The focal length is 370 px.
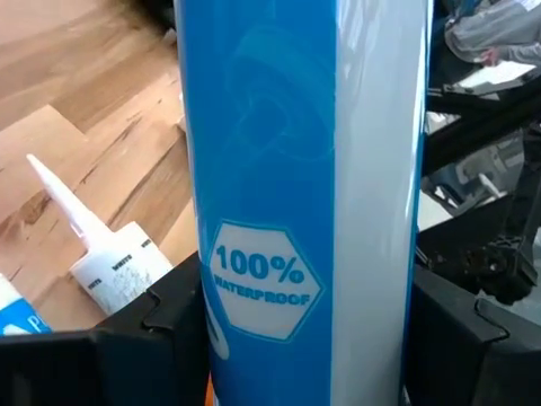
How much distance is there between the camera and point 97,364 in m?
0.041

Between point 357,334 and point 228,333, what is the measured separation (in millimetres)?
25

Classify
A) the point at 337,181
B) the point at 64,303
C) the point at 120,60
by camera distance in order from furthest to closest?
the point at 120,60
the point at 64,303
the point at 337,181

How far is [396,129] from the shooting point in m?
0.063

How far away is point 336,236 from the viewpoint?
6.3 centimetres

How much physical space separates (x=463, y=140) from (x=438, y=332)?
408mm

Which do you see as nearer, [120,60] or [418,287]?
[418,287]

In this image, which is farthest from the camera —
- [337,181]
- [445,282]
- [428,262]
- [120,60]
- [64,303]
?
[428,262]

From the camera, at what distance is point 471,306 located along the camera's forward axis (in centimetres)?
7.0

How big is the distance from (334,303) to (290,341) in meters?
0.011

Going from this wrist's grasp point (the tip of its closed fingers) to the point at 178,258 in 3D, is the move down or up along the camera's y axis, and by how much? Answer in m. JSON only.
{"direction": "down", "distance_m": 0.027}

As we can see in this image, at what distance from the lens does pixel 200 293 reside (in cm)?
7.7

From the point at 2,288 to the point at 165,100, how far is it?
0.264m

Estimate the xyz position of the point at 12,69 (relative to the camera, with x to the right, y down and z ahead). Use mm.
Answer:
(-197, -102, 282)

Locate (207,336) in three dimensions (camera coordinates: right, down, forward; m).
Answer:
(-0.014, 0.030, 0.081)

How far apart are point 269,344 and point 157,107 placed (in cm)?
35.5

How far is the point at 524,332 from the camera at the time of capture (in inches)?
2.36

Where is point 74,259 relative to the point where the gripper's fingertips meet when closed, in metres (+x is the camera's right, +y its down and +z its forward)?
(-0.146, 0.019, 0.141)

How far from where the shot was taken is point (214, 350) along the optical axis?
0.253ft

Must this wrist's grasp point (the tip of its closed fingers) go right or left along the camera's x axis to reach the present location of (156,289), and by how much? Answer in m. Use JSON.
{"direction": "left", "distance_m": 0.037}

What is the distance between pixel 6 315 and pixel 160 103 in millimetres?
267

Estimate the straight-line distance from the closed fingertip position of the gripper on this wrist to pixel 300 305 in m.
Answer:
0.044

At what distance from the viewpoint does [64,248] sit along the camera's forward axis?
0.249 m

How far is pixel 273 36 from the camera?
0.189 ft

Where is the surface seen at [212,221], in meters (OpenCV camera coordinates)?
(-0.011, 0.003, 0.069)
